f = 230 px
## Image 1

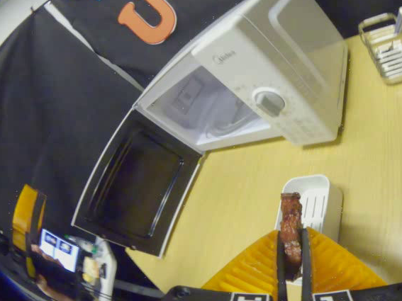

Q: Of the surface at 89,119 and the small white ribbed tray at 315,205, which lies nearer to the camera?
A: the small white ribbed tray at 315,205
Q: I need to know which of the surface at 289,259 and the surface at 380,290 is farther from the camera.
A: the surface at 289,259
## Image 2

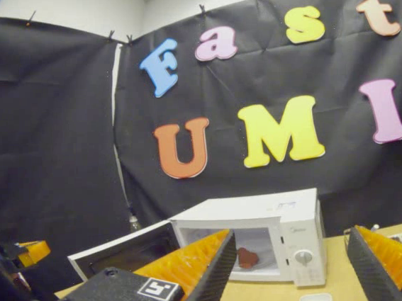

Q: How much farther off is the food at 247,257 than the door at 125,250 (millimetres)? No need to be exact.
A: 141 mm
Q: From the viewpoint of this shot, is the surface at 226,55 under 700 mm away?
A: no
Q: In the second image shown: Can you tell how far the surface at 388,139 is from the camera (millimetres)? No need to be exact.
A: 666 mm
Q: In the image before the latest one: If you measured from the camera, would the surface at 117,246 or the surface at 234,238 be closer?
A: the surface at 234,238
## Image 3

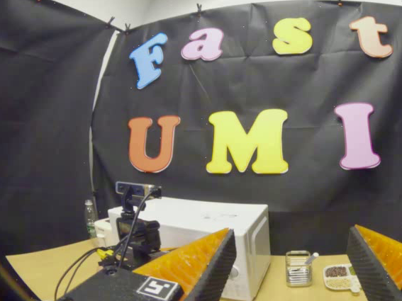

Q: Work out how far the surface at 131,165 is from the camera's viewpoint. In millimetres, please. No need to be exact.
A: 1176 mm
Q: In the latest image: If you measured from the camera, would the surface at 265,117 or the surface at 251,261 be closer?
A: the surface at 251,261
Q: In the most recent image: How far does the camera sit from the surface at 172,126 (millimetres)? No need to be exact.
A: 1093 mm
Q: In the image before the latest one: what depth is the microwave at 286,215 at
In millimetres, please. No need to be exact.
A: 492 mm
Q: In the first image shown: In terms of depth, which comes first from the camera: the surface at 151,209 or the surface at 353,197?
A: the surface at 353,197
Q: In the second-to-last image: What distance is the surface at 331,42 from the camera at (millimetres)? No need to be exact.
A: 800 mm
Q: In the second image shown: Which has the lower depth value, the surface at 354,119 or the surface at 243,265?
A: the surface at 243,265
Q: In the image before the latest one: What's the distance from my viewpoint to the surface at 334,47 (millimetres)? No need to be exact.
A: 792 mm
